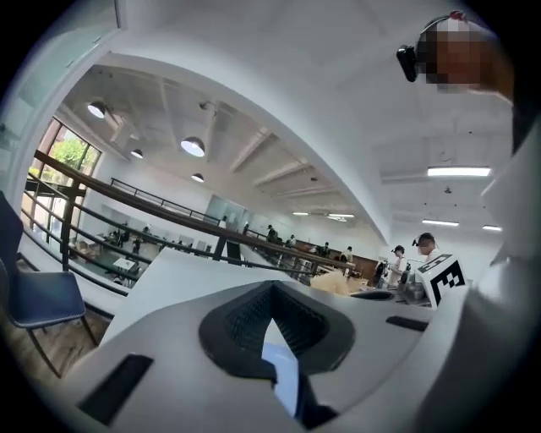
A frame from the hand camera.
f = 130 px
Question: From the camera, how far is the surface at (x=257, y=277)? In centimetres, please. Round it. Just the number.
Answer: 88

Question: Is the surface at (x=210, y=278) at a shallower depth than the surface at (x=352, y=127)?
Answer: Yes

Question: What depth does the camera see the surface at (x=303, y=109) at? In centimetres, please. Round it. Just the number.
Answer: 133

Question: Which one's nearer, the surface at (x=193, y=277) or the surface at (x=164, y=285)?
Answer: surface at (x=164, y=285)

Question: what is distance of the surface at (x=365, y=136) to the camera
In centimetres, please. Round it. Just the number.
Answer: 218

